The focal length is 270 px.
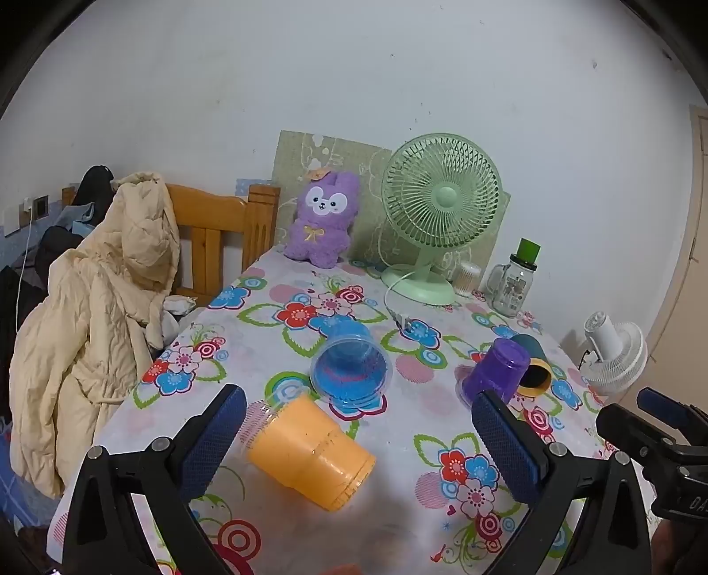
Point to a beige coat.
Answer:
[97,309]

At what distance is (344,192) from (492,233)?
1.303ft

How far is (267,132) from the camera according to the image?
0.534 meters

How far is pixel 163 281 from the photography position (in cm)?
59.6

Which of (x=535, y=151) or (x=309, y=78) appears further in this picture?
(x=535, y=151)

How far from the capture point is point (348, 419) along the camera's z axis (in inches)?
9.82

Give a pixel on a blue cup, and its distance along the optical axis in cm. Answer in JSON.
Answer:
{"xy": [352, 365], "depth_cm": 30.0}

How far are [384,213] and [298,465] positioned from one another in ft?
1.949

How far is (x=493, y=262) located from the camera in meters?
0.675

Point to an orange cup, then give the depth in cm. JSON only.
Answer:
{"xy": [309, 455], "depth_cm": 14.9}

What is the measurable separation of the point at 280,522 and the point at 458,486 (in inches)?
6.15

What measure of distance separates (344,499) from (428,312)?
40.4 cm

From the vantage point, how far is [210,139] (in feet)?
1.735

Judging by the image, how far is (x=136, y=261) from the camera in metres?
0.443

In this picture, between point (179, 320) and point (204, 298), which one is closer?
point (179, 320)

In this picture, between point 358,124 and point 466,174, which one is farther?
point 358,124

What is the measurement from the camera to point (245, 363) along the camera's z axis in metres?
0.282

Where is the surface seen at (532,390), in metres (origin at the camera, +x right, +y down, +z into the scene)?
(0.267, 0.124, 0.339)

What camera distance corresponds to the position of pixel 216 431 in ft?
0.265

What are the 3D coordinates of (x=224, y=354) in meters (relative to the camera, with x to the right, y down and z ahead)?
(-0.152, 0.052, 0.284)

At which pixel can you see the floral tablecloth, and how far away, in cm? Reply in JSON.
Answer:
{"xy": [411, 442], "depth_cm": 23.9}
